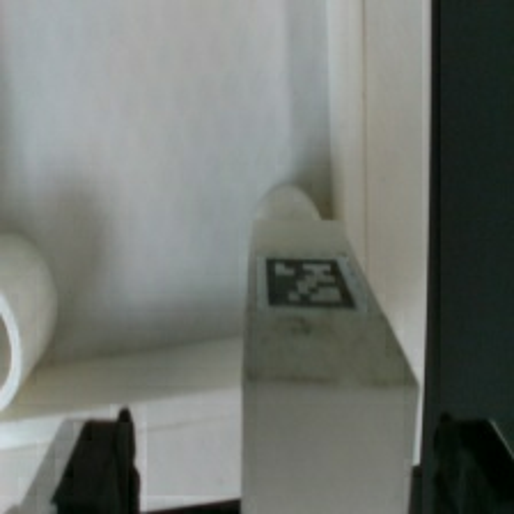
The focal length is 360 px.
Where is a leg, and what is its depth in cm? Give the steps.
Location: (322, 345)
Endpoints: (246, 365), (409, 365)
Span in the image = 409 - 246 = 163 px
Real span ≈ 3.1 cm
Distance from the camera = focal length · real span / span in the image = 360 · 3.1 / 163 = 6.8 cm
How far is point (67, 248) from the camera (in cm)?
15.4
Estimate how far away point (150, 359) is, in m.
0.156
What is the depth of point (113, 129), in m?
0.146
